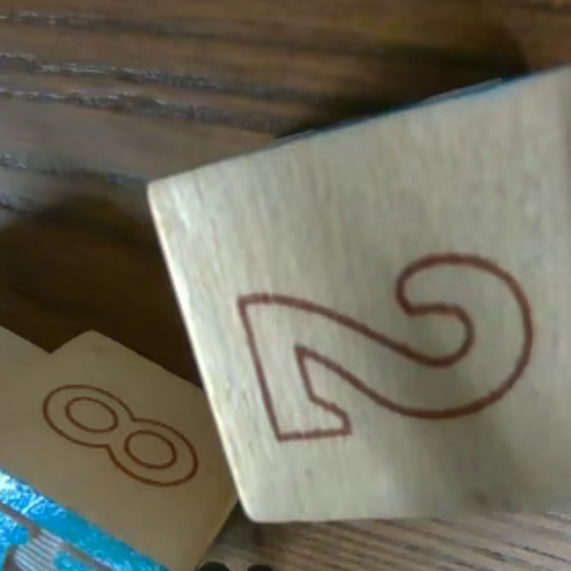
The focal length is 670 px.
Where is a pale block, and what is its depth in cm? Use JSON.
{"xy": [383, 256], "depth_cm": 5.3}
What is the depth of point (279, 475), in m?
0.063
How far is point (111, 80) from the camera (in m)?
0.079
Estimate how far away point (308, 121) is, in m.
0.073
